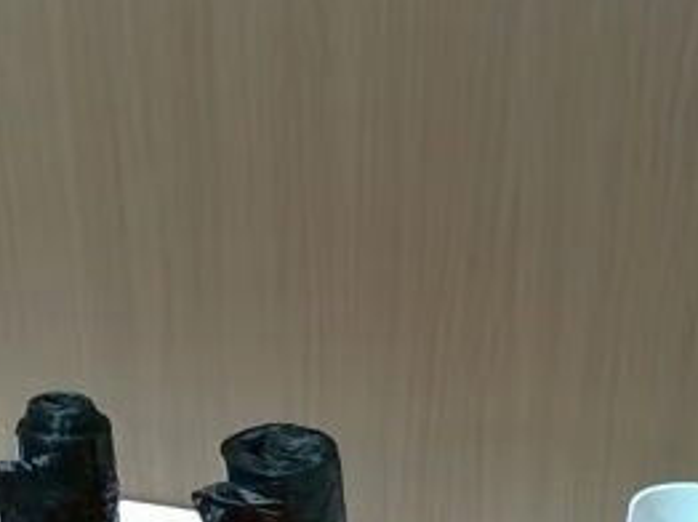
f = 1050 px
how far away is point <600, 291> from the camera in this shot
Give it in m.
I'd say 0.573 meters.
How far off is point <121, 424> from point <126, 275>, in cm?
Straight line: 10.3 centimeters.
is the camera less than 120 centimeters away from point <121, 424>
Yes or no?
yes
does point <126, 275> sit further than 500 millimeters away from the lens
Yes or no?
yes
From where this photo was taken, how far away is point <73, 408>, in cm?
Around 42.4 centimeters.
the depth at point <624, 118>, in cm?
Somewhere near 54.7 centimeters.
